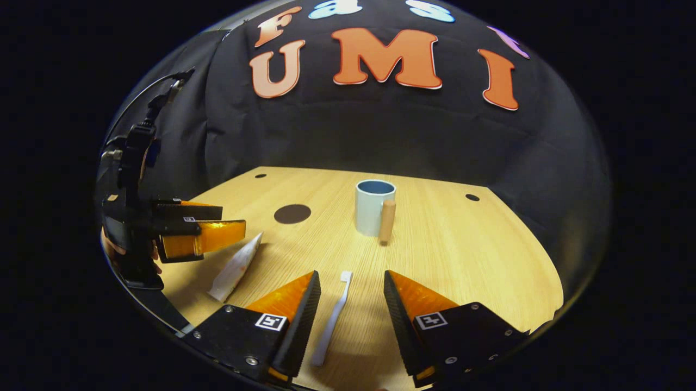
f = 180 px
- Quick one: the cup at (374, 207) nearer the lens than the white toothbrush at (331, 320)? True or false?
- False.
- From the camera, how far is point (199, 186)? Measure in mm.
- Close to 622 mm.
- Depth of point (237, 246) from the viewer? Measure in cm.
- It's about 28.0 cm away.
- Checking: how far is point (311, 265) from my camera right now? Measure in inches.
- About 10.1 in from the camera.
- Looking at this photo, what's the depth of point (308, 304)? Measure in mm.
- Somewhere near 92 mm.
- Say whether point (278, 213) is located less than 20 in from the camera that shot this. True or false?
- True.
